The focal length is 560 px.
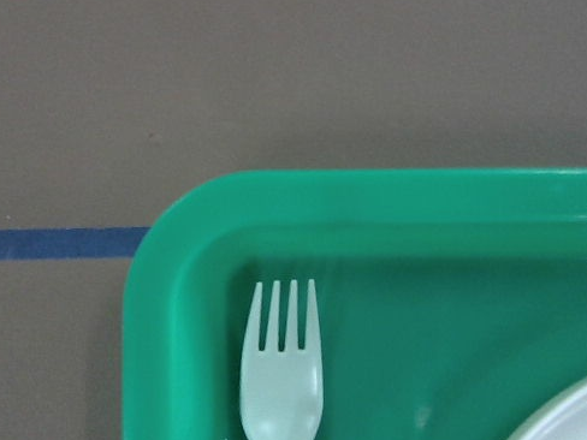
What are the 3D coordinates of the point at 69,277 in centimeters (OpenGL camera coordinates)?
(-7.3, -1.9, -18.1)

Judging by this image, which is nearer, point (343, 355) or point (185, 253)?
point (185, 253)

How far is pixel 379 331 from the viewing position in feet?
0.585

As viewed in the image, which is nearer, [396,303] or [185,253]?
[185,253]

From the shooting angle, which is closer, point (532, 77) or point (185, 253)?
point (185, 253)

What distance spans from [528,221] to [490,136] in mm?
42

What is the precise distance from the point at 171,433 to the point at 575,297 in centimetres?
13.0

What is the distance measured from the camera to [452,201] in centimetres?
14.9

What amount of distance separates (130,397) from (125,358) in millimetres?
10

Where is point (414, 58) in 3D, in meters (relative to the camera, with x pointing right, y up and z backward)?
(0.039, 0.052, -0.182)

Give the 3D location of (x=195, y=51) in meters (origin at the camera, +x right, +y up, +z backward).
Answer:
(-0.032, 0.055, -0.182)

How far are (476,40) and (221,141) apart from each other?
8.8 centimetres

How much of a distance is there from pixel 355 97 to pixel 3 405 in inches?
6.03

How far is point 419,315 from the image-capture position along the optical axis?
0.586ft

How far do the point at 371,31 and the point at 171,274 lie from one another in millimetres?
101

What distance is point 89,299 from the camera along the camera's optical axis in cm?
18.1

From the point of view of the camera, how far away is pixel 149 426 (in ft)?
0.480

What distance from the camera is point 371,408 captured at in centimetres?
17.8

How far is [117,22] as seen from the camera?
181mm

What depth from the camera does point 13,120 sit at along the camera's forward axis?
181 millimetres

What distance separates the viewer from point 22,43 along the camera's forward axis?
181 mm
